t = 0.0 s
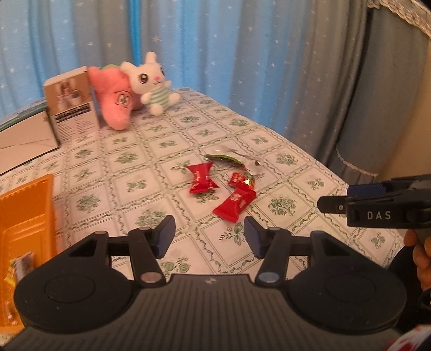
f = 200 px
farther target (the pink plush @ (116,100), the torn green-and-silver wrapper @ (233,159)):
pink plush
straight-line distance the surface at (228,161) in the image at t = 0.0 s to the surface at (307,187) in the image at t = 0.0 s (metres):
0.171
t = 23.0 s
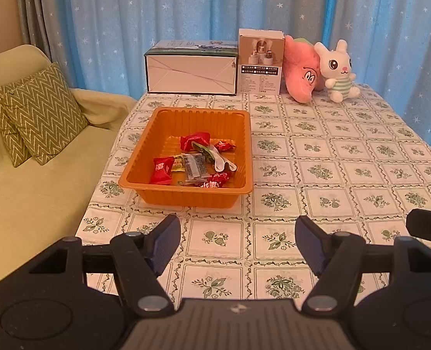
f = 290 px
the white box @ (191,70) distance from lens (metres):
0.810
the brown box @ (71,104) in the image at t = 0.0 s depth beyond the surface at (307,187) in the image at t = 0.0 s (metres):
0.069
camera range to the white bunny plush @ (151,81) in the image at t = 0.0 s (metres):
0.512
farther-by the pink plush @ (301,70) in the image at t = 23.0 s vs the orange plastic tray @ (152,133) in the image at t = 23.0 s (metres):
0.226
